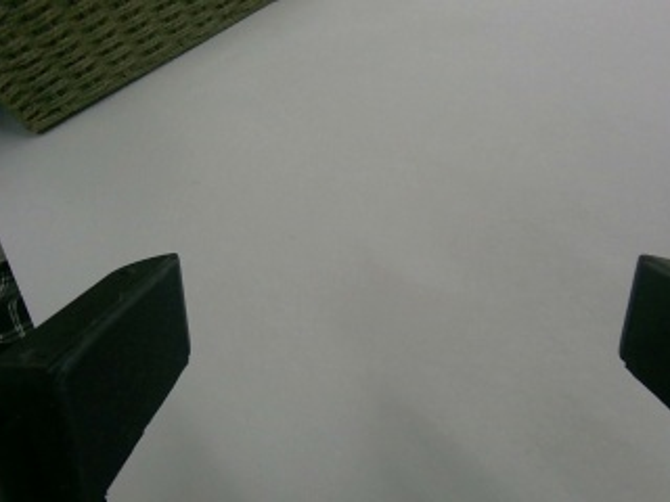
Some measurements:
<question>Give the depth of the point at <444, 120> relative to the camera.</question>
<answer>28.7 centimetres</answer>
<question>What is the distance between the point at <518, 101> and the point at <520, 335>, measured point to point?</question>
<answer>15.9 centimetres</answer>
<question>Could you estimate how far the point at <520, 335> is from the camera?</question>
<answer>20.1 centimetres</answer>
<question>Between the point at <162, 134> and the point at <599, 235>, what's the distance?</question>
<answer>29.6 centimetres</answer>
<question>Tell me the distance from the viewpoint to the point at <304, 166>.</question>
<answer>29.1 centimetres</answer>
